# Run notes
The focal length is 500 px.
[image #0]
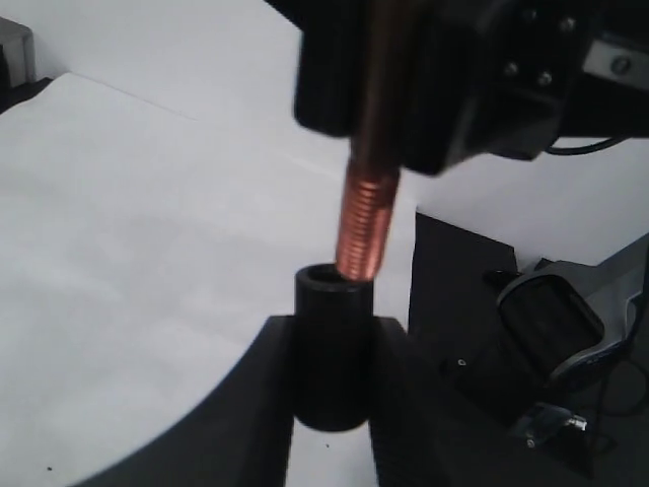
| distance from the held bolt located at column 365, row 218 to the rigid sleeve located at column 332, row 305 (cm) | 2.2 |
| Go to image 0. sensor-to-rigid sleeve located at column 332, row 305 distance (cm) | 10.4 |
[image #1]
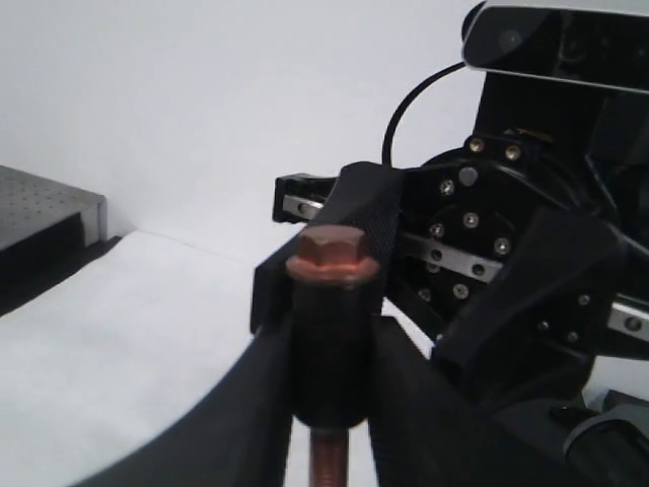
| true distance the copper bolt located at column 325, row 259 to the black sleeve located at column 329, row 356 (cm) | 2.0 |
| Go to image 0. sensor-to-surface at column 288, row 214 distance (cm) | 65.5 |
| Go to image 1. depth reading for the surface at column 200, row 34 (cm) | 64.6 |
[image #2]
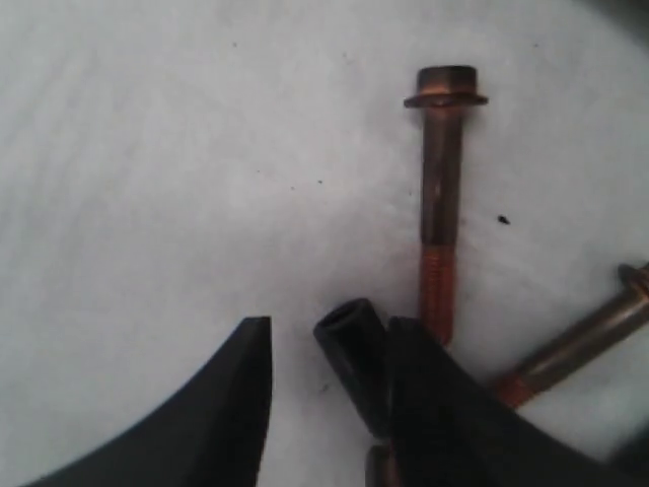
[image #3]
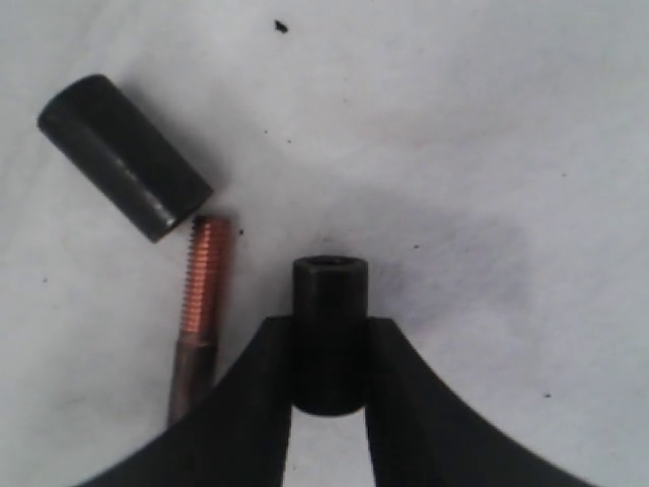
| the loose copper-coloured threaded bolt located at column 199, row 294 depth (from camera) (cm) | 12.4 |
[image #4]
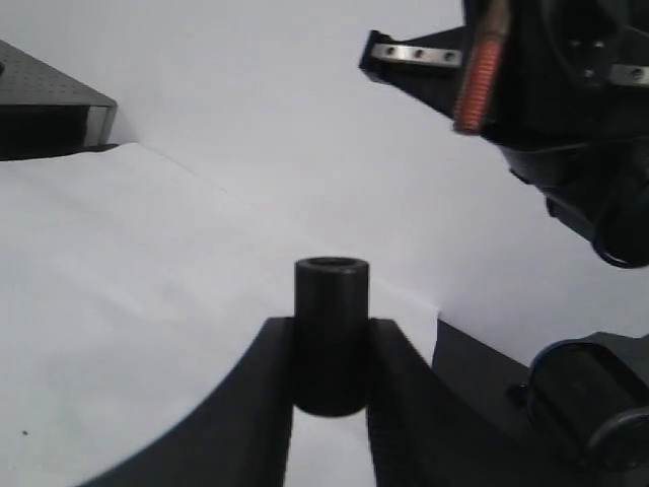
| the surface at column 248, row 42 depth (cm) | 71.5 |
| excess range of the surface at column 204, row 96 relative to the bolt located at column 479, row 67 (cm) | 57.4 |
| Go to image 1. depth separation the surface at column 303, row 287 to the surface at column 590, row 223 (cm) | 4.4 |
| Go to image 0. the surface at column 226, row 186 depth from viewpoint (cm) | 65.7 |
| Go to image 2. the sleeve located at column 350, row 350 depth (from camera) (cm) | 13.4 |
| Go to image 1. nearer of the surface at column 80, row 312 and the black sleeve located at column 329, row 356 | black sleeve located at column 329, row 356 |
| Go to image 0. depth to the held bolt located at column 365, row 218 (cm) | 11.2 |
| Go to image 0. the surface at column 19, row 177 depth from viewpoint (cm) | 56.9 |
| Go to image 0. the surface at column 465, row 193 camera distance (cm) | 76.1 |
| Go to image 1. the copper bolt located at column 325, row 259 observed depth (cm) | 10.3 |
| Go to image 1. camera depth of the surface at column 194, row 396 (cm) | 56.4 |
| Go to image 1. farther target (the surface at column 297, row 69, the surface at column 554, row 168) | surface at column 297, row 69 |
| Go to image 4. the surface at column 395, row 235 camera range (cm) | 73.4 |
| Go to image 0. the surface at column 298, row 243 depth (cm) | 62.3 |
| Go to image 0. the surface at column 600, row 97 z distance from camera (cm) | 16.0 |
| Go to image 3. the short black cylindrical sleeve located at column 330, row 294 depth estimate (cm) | 10.9 |
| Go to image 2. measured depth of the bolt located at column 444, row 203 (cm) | 13.8 |
